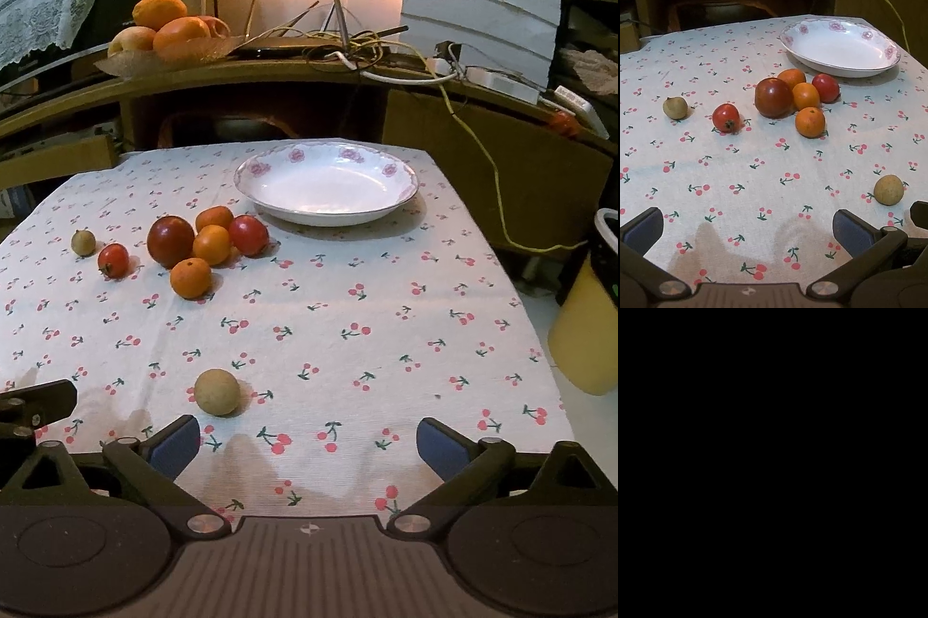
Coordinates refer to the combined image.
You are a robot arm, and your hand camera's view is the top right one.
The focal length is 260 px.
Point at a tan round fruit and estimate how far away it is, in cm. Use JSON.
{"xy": [674, 107], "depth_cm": 27.6}
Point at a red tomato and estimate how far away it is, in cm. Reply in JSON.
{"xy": [825, 87], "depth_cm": 28.1}
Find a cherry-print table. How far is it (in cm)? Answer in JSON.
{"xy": [746, 173], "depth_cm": 23.1}
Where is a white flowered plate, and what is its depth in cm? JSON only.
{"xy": [840, 47], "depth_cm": 37.7}
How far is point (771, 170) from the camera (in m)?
0.233
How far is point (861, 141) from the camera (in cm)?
24.8
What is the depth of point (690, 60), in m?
0.385
